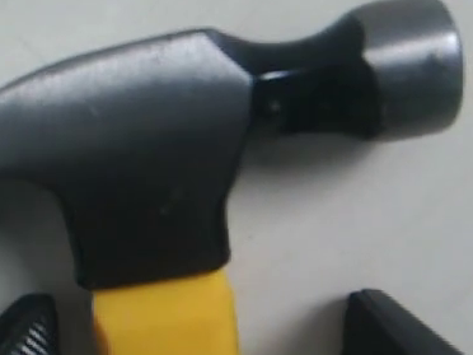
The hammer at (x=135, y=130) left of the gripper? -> yes
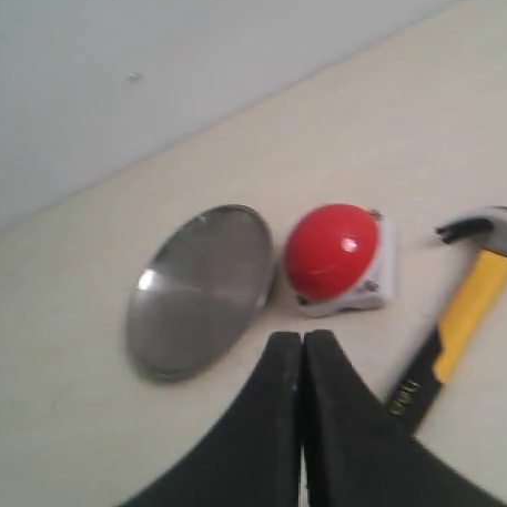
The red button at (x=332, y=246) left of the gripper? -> no
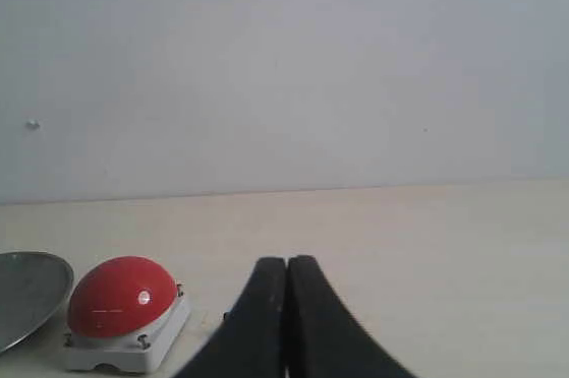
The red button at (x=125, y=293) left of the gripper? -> yes
